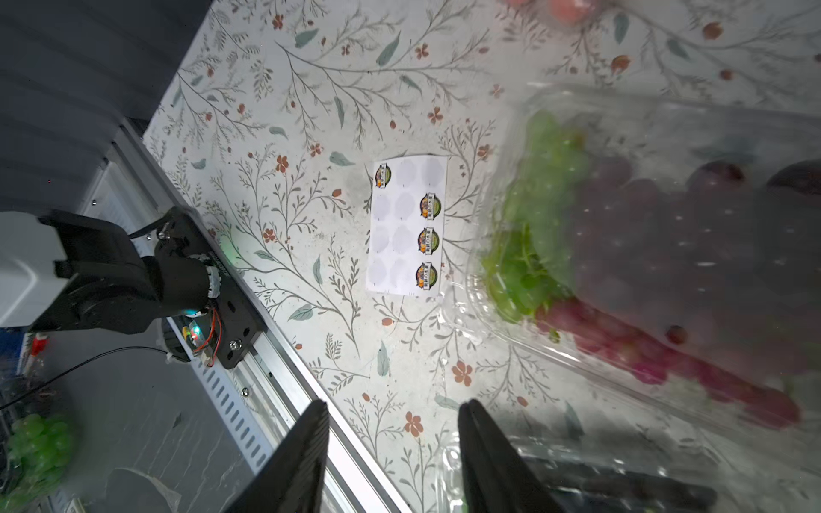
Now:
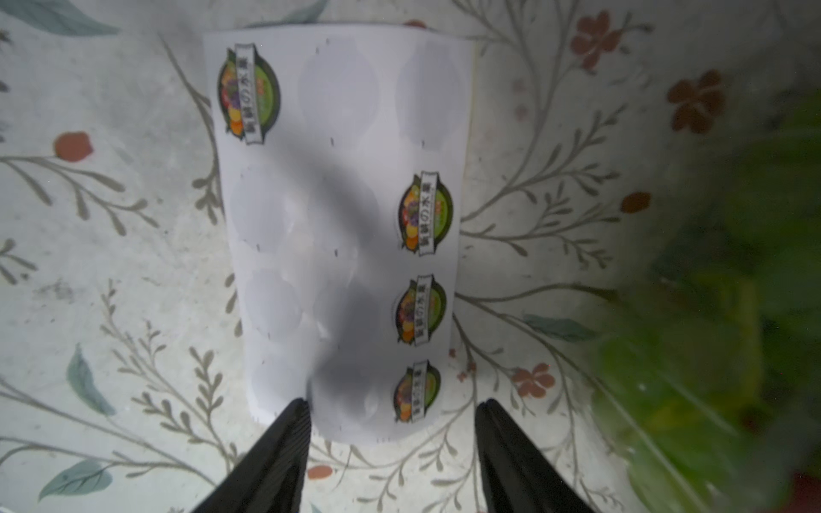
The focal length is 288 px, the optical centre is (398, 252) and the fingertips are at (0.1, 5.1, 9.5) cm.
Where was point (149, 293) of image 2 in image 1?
[344, 236]
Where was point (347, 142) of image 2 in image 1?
[407, 186]
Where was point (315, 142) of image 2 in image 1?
[398, 186]
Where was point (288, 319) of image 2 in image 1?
[384, 243]
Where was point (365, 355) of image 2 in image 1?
[407, 255]
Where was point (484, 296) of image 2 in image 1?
[454, 239]
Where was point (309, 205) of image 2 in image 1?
[395, 204]
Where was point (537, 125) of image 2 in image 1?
[469, 178]
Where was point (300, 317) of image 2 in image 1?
[388, 242]
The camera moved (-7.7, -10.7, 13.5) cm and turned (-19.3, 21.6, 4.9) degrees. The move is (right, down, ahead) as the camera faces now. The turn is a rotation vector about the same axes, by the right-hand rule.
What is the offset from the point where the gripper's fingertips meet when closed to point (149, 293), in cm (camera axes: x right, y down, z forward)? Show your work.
Same point in image 1: (344, 236)
Lens distortion: small
With the camera's turn undone = (344, 236) rotated by (19.3, -21.6, -4.9) degrees = (198, 131)
Parallax in y = 131 - 293 = -162 px
Pixels from centre = 131 - 252 = -121 px
Depth = (focal length × move down - pixels from centre × move ahead) / parallax = (288 × (-10.7) - (-121) × 13.5) / (-162) = (-3081.6 - (-1633.5)) / (-162) = -1448.1 / (-162) = 8.9 cm
Right of the camera = (x - centre x) × depth / focal length = (149 - 398) × 8.9 / 288 = -7.7 cm
Down from the camera = (y - centre y) × depth / focal length = (293 - 252) × 8.9 / 288 = 1.3 cm
Offset = (right, down, depth) - fingertips = (-7.7, 1.3, 8.9) - (0.1, 5.1, 9.5) = (-7.8, -3.8, -0.6) cm
Is that point where the fingertips would close? no
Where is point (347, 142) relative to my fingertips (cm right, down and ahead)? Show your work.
Same point in image 1: (407, 186)
Lens distortion: small, but non-square pixels can throw off triangulation
Depth ≈ 7.6 cm
Right of the camera ≈ -1.3 cm
Down from the camera ≈ -2.7 cm
Offset = (right, down, depth) - fingertips = (-1.3, -2.7, 7.6) - (0.1, 5.1, 9.5) = (-1.4, -7.8, -1.9) cm
Is that point where the fingertips would close? no
